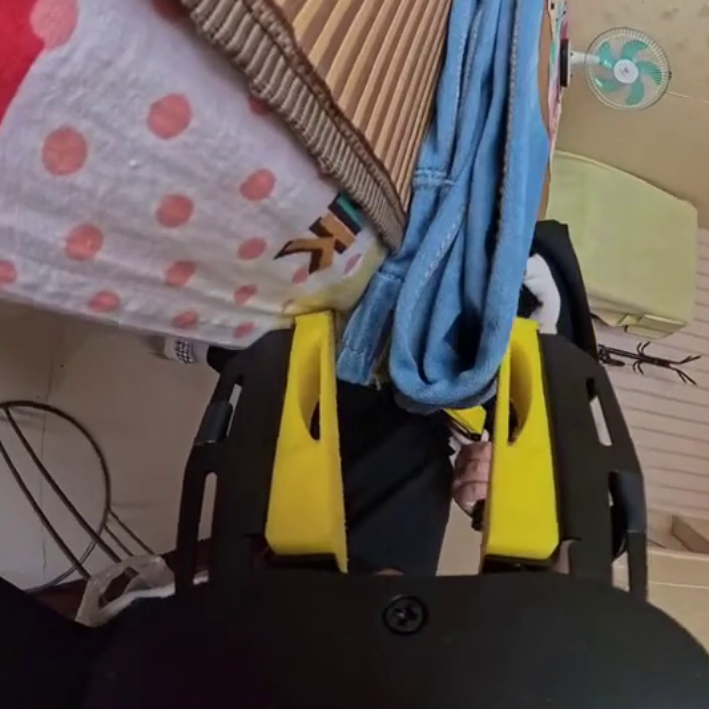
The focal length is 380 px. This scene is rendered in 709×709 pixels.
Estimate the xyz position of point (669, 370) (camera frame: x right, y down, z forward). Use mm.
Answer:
(2050, 149, 1913)

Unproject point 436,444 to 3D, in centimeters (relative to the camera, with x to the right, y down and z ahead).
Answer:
(10.8, 12.4, 49.6)

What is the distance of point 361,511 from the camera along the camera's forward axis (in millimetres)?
441

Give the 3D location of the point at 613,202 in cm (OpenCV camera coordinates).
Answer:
(148.4, -87.6, 172.4)

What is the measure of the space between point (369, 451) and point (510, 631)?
0.440 m

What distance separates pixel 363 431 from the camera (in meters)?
0.490

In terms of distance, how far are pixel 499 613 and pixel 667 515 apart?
2.949 metres

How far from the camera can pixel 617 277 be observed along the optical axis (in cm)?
176.5

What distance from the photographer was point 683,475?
1830 millimetres

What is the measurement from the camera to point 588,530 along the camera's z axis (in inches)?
2.35

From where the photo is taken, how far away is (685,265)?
5.473ft

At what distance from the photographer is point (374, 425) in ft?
1.610

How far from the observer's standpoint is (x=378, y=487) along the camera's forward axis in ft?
1.503

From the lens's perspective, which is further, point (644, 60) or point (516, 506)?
point (644, 60)

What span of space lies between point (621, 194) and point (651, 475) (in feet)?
5.932

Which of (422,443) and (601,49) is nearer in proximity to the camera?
(422,443)

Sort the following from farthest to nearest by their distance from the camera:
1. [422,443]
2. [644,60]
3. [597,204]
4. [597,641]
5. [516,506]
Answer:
[597,204], [644,60], [422,443], [516,506], [597,641]

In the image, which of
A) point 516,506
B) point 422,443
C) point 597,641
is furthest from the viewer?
point 422,443

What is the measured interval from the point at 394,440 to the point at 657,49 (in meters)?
1.603

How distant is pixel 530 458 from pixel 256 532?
58 mm

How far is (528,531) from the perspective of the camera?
0.205ft
